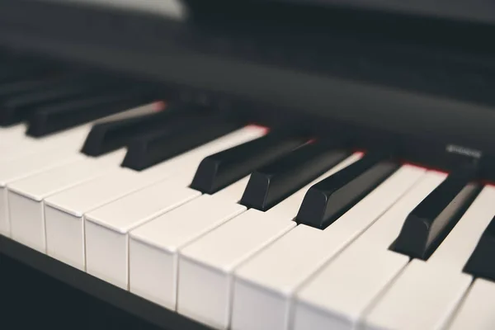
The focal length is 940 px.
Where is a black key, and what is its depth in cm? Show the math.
Pixel: (82, 110)
Edge pixels: (28, 125), (153, 97)
Size in pixels = √((153 − 28)² + (125 − 97)²) = 128 px
True size ≈ 7.0 cm
Distance = focal length × true size / size in pixels = 940 × 7.0 / 128 = 51.4 cm
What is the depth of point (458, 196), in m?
0.41
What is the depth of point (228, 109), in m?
0.51
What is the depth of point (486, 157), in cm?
43.2
